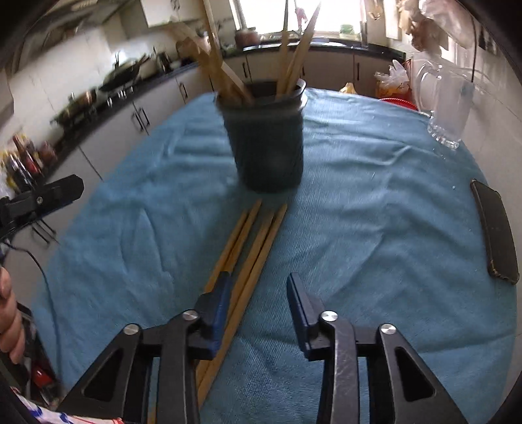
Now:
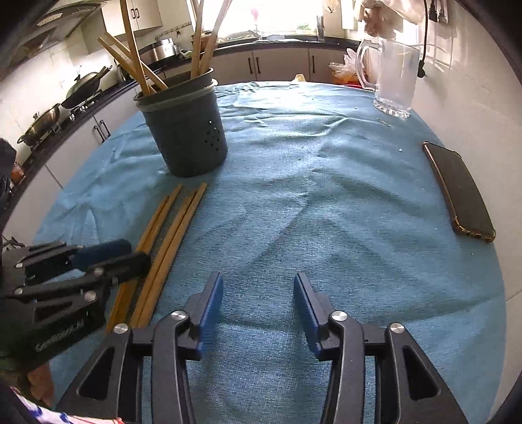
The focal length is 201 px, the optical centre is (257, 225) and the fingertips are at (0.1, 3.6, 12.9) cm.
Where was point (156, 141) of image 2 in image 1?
[234, 150]
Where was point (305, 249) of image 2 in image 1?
[379, 283]
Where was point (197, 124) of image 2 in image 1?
[284, 142]
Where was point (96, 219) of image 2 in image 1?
[153, 222]
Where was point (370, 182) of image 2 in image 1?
[431, 221]
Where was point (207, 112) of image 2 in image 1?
[295, 131]
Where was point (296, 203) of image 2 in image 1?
[373, 237]
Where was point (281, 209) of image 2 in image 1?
[360, 241]
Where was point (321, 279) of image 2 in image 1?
[391, 311]
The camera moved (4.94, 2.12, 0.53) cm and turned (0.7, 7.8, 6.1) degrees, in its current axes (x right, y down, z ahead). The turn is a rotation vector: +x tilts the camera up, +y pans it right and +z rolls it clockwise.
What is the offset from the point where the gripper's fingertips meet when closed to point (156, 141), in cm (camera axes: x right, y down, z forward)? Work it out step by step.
Same point in image 1: (234, 150)
Lens distortion: too large to triangulate
Estimated depth ≈ 17.2 cm
Right of the camera ≈ -10.2 cm
Down from the camera ≈ -8.5 cm
Offset = (right, down, depth) − fingertips = (-10.2, -8.5, 17.2) − (0.1, 3.6, 12.9) = (-10.3, -12.1, 4.3) cm
Would the fingertips close on that exact spot? no
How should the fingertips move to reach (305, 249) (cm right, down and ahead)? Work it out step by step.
Same point in image 1: (379, 283)
Lens distortion: too large to triangulate
Estimated depth ≈ 13.9 cm
Right of the camera = (x − centre x) × depth ÷ focal length = (305 − 257) × 13.9 ÷ 201 = 3.3 cm
Down from the camera = (y − centre y) × depth ÷ focal length = (249 − 225) × 13.9 ÷ 201 = 1.7 cm
Offset = (right, down, depth) − fingertips = (3.3, 1.7, 13.9) − (0.1, 3.6, 12.9) = (3.2, -1.9, 1.0) cm
Would the fingertips close on that exact spot? maybe
